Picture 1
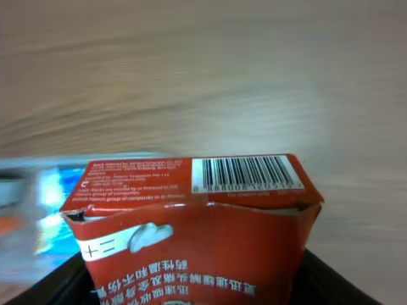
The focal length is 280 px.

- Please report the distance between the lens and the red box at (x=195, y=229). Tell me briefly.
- Roughly 67 mm from the viewpoint.
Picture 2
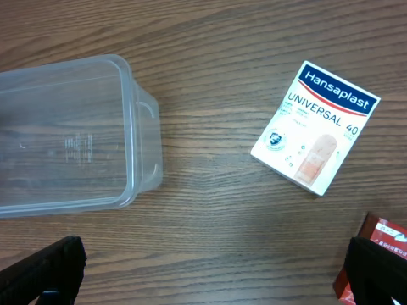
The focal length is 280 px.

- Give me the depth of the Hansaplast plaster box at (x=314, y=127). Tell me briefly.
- It's roughly 254 mm from the lens.
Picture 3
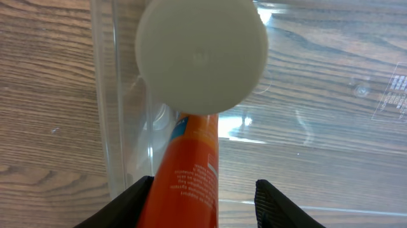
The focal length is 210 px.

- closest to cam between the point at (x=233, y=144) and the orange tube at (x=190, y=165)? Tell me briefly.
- I'd say the orange tube at (x=190, y=165).
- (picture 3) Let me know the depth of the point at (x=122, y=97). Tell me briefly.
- The point at (x=122, y=97) sits about 169 mm away.
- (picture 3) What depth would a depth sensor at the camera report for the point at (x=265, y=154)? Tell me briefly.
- 190 mm or so.
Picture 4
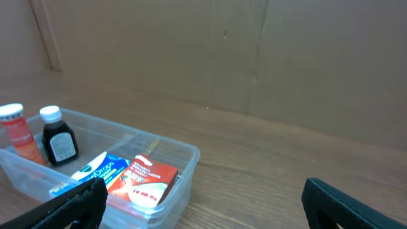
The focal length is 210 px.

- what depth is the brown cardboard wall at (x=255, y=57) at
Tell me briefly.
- Somewhere near 583 mm.
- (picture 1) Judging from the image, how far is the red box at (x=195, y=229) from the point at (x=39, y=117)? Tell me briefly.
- That's roughly 452 mm.
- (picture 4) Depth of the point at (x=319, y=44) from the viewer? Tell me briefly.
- Looks like 513 mm.
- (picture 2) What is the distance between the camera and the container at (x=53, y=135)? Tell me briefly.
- 361 mm, roughly.
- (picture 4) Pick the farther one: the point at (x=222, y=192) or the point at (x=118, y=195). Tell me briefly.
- the point at (x=222, y=192)
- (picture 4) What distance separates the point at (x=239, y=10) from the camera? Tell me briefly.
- Approximately 550 mm.
